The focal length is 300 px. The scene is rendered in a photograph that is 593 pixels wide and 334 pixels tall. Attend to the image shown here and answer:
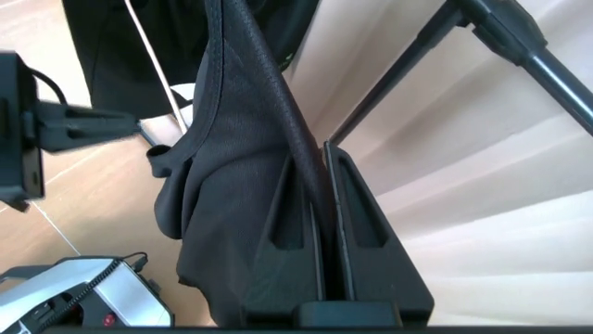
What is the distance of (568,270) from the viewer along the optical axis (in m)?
0.635

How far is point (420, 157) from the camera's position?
0.731 meters

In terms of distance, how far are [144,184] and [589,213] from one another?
1359mm

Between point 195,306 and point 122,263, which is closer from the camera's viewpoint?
point 122,263

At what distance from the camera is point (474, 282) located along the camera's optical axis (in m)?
0.887

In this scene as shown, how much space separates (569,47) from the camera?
1.331 ft

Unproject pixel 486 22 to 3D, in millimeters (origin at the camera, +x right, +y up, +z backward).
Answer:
(167, 127, -256)

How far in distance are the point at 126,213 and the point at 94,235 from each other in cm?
13.3

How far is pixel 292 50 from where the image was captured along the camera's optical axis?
0.736 metres

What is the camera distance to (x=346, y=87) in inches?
29.71

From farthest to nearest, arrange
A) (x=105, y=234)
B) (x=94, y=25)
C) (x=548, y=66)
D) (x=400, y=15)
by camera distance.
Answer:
(x=105, y=234) > (x=400, y=15) > (x=94, y=25) > (x=548, y=66)

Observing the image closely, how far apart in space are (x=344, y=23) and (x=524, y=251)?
26.22 inches

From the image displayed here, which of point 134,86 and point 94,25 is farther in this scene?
point 134,86

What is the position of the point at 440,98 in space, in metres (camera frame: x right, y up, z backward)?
(0.298, 0.143, -0.607)

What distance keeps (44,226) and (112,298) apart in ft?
1.592

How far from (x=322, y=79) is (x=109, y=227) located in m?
0.992

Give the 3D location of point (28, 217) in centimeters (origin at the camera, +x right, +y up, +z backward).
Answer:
(-98.5, -18.1, -108.3)

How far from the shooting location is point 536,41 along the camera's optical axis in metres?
0.241

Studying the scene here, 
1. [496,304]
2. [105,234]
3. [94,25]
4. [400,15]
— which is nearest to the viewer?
[94,25]

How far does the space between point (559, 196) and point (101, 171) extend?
1.442m

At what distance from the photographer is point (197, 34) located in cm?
55.7

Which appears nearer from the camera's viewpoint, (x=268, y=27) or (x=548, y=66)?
(x=548, y=66)

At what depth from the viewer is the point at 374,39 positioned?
0.609 meters
